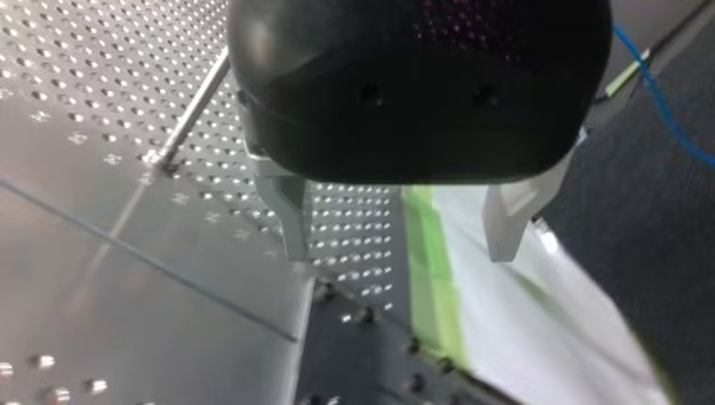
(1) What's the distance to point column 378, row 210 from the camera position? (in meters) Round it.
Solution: roughly 0.44 meters
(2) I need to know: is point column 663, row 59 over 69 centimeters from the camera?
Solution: yes
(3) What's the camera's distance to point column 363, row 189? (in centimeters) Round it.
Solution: roughly 46 centimeters
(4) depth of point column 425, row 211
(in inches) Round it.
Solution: roughly 20 inches
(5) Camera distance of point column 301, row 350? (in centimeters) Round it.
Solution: roughly 26 centimeters
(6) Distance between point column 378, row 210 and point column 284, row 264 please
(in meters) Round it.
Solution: roughly 0.15 meters
